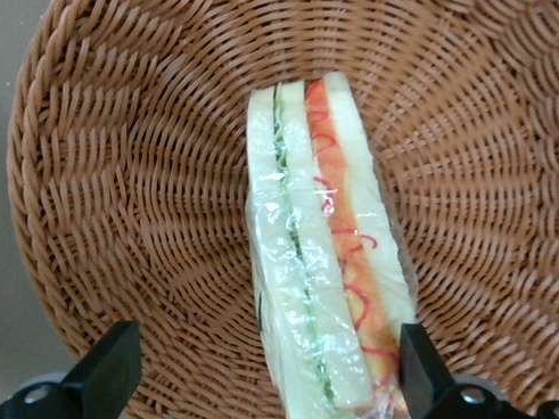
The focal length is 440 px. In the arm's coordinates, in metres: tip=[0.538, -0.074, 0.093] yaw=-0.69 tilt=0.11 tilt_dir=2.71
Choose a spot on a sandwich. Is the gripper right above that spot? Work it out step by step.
Sandwich: pixel (320, 272)
Going straight down, the gripper lands at: (273, 328)
Offset right in the image ≈ 0.017 m
Offset up in the image ≈ 0.023 m
Image right, in the arm's axes = (cos(yaw), sin(yaw)) = (cos(-0.69), sin(-0.69)) = (0.771, -0.637)
Image up, in the arm's axes = (-sin(yaw), cos(yaw)) = (0.637, 0.771)
Move = offset right × image right + offset up × image up = 0.017 × (0.771, -0.637) + 0.023 × (0.637, 0.771) = (0.028, 0.007) m
Goal = tip + move = (0.538, -0.074) + (0.028, 0.007) = (0.566, -0.067) m
Length of the move = √(0.028² + 0.007²) = 0.029 m
Lined up (within 0.02 m)? 0.029 ≥ 0.02, so no
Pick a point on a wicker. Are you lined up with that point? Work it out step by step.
Wicker: pixel (144, 136)
Going straight down, the gripper lands at: (273, 328)
Offset right in the image ≈ -0.083 m
Offset up in the image ≈ 0.065 m
Image right, in the arm's axes = (cos(yaw), sin(yaw)) = (cos(-0.69), sin(-0.69)) = (0.771, -0.637)
Image up, in the arm's axes = (-sin(yaw), cos(yaw)) = (0.637, 0.771)
Move = offset right × image right + offset up × image up = -0.083 × (0.771, -0.637) + 0.065 × (0.637, 0.771) = (-0.023, 0.103) m
Goal = tip + move = (0.538, -0.074) + (-0.023, 0.103) = (0.515, 0.029) m
Length of the move = √((-0.023)² + 0.103²) = 0.106 m
Lined up (within 0.02 m)? 0.106 ≥ 0.02, so no
